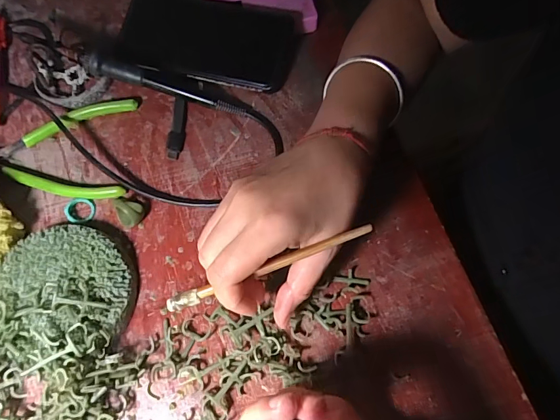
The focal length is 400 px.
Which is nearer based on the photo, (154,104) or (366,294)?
(366,294)

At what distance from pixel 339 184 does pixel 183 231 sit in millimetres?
142

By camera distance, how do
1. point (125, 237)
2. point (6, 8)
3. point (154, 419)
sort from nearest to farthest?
point (154, 419)
point (125, 237)
point (6, 8)

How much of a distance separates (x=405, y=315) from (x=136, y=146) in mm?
266

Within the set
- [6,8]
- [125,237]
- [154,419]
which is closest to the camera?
[154,419]

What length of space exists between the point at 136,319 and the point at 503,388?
0.869 feet

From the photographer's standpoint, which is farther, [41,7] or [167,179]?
[41,7]

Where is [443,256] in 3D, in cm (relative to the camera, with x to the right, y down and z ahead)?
(12.7, 3.6, 30.7)

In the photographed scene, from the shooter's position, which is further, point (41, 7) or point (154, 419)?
point (41, 7)

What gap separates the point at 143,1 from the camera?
38.5 cm

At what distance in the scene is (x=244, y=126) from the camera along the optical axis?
0.356 metres

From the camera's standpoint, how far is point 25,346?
269 mm

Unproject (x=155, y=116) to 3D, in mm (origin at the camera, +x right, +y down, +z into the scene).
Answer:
(-114, -86, 365)

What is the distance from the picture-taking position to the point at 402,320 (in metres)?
0.289

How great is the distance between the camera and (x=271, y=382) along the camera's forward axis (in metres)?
0.275

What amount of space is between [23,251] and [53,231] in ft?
0.083

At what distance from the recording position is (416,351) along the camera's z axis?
0.284 meters

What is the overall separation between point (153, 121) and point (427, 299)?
27.8cm

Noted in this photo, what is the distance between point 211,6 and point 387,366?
0.360 meters

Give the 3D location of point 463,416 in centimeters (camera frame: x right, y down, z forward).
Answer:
(12.4, 13.9, 26.7)

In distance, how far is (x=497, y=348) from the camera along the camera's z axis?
0.280 metres

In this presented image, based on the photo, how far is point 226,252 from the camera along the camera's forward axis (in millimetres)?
229

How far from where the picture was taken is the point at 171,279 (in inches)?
12.00
